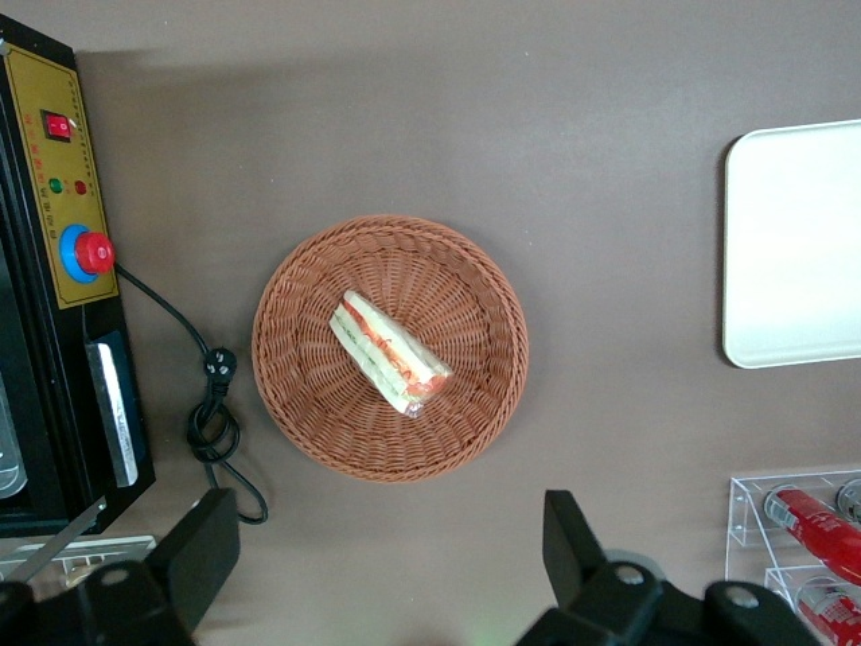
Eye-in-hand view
Prompt: narrower than 60 centimeters, the round reddish-brown wicker basket? Return a boolean.
Response: true

Prompt: Please work out how wide the sandwich is.
Response: approx. 5.8 centimeters

Prompt: Which is the far one, the sandwich or the flat cream tray?
Response: the flat cream tray

